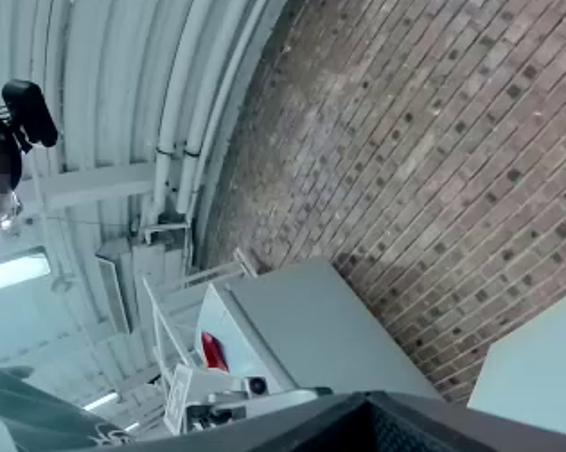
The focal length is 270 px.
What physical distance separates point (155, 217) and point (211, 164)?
52.8cm

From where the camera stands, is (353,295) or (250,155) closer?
(353,295)

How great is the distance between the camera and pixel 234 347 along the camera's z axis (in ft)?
2.772

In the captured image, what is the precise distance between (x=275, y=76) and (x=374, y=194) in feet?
2.742

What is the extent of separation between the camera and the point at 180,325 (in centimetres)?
130.7

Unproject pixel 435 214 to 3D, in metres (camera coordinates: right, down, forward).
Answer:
(0.516, -0.051, 0.832)

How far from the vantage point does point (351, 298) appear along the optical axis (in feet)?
3.475

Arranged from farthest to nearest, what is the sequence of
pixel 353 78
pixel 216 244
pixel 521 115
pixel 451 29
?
1. pixel 216 244
2. pixel 353 78
3. pixel 451 29
4. pixel 521 115

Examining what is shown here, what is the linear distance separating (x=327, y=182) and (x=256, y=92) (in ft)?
2.371

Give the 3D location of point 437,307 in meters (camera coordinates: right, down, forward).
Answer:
(0.565, 0.304, 0.865)

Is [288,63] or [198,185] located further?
[198,185]

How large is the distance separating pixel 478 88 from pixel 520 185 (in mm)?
333

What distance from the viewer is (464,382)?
0.799 meters

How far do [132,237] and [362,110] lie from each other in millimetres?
2007

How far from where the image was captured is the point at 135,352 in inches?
121.81

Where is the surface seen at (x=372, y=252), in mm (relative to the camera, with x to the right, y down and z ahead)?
(363, 104, 1066)

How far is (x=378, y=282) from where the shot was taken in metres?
1.065

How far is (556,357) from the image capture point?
0.348 meters

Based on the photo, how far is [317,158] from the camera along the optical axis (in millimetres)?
1225

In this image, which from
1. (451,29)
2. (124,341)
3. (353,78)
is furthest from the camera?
(124,341)

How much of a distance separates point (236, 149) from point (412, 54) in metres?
1.173

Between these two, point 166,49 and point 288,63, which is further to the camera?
point 166,49

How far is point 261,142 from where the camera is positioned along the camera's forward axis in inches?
59.93
